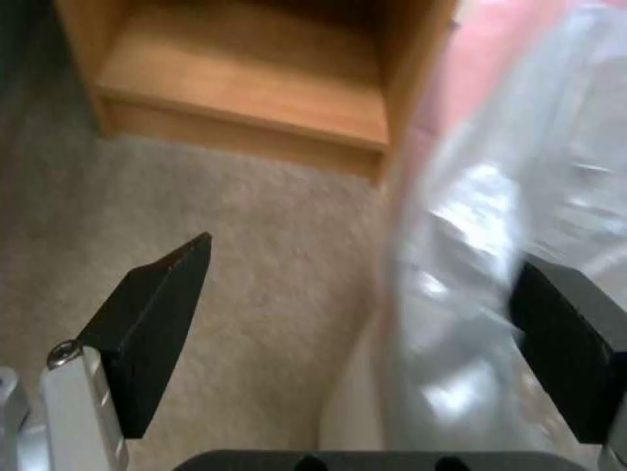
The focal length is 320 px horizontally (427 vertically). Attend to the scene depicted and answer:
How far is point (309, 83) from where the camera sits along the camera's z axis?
441mm

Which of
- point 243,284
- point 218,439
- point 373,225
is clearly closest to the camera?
point 218,439

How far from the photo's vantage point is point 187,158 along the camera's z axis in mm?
440

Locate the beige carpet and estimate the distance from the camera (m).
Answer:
(262, 275), 0.403 m

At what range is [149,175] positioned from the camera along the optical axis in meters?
0.42

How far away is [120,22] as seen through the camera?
1.331 feet

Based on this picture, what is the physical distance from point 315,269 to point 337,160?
125mm

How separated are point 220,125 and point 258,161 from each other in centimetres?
6.7

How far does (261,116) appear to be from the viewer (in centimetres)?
39.7

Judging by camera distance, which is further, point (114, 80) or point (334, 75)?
point (334, 75)

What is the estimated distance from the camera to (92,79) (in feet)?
1.21

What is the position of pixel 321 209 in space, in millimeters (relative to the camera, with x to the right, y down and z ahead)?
(12, -28, 456)

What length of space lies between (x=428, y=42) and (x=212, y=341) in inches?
13.36

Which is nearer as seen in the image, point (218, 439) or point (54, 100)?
point (218, 439)

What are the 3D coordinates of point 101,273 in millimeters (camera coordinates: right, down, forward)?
(-242, 33, 363)

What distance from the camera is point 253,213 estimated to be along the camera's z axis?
0.43 meters

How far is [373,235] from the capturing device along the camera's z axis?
457mm

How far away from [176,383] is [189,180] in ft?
0.65
